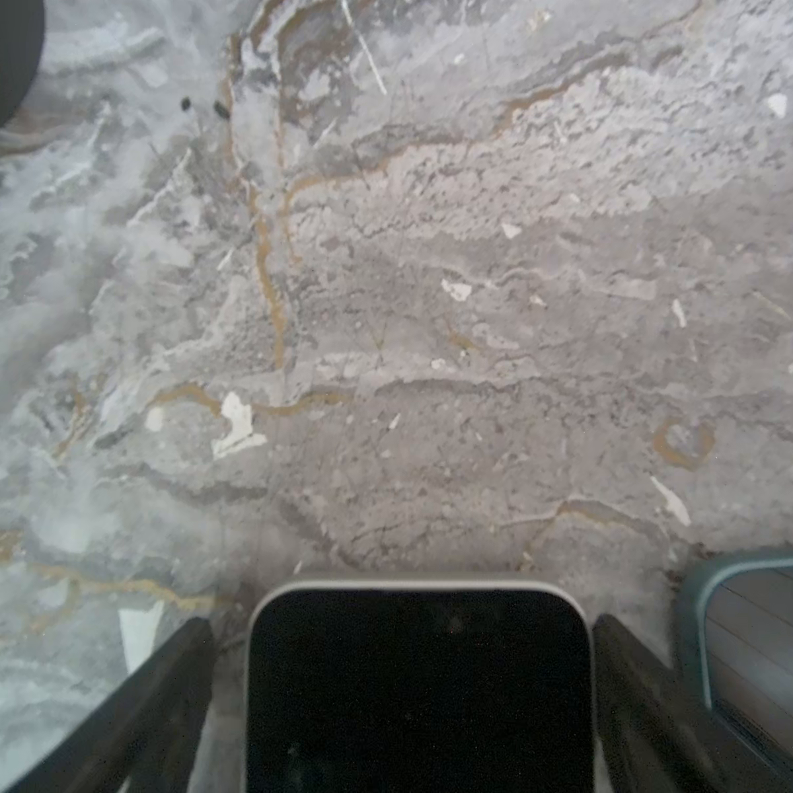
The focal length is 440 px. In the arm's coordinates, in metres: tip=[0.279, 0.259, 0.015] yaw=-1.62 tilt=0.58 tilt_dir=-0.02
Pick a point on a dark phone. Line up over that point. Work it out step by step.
Dark phone: pixel (406, 689)
Where the gripper would land: (394, 642)
Gap right in the picture ≈ 0.002 m
Gap up in the picture ≈ -0.007 m
Picture right, in the arm's axes = (cos(yaw), sin(yaw)) = (cos(-1.62), sin(-1.62)) = (-0.049, -0.999)
Picture up, in the arm's axes = (-sin(yaw), cos(yaw)) = (0.999, -0.049)
Move = gap right × picture right + gap up × picture up = 0.002 × (-0.049, -0.999) + (-0.007) × (0.999, -0.049) = (-0.007, -0.002) m
Target = tip + move = (0.279, 0.259) + (-0.007, -0.002) = (0.272, 0.257) m
Length of the move = √((-0.007)² + (-0.002)²) = 0.007 m
Lined up before the move (within 0.02 m)? 0.007 < 0.02, so yes
